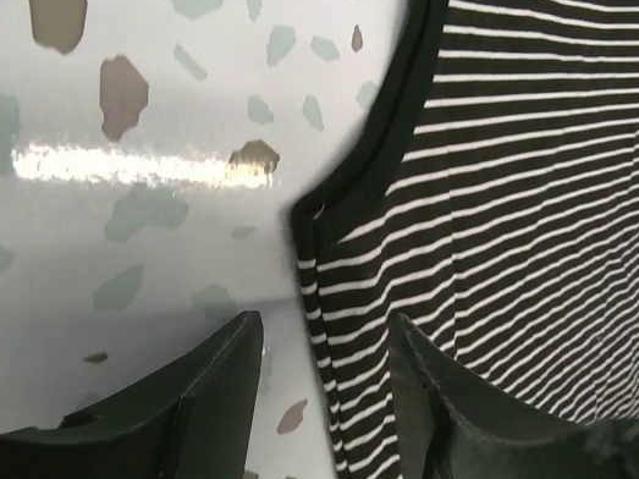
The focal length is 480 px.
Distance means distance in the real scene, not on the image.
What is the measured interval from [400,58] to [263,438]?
0.14 metres

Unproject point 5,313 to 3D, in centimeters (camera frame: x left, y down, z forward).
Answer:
(7.3, 1.7, 11.5)

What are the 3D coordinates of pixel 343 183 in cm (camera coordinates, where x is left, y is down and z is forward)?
(-0.9, -1.9, 16.5)

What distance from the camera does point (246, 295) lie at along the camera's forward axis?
0.15 m

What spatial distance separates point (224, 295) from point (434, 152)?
103 millimetres

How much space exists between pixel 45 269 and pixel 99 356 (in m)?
0.03

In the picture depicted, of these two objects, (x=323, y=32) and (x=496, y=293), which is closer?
(x=323, y=32)

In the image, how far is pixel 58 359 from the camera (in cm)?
12.3

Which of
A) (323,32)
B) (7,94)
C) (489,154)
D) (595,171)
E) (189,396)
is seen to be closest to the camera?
(189,396)

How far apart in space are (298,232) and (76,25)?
8.1 cm

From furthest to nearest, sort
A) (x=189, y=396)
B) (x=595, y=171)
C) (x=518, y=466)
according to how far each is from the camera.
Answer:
(x=595, y=171) → (x=189, y=396) → (x=518, y=466)

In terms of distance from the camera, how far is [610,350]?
336 millimetres

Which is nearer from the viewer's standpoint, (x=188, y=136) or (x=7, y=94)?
(x=7, y=94)

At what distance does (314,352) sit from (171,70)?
102 mm

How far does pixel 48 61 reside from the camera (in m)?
0.11

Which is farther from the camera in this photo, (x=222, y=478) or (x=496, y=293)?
(x=496, y=293)

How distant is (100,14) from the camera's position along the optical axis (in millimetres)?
119

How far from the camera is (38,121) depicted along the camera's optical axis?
0.374ft

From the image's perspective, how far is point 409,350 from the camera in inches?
4.23

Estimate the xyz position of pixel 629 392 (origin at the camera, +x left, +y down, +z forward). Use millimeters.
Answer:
(-257, 127, 374)

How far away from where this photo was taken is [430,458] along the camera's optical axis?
75 mm

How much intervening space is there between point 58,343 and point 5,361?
0.036 feet

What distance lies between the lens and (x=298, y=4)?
15.0 centimetres
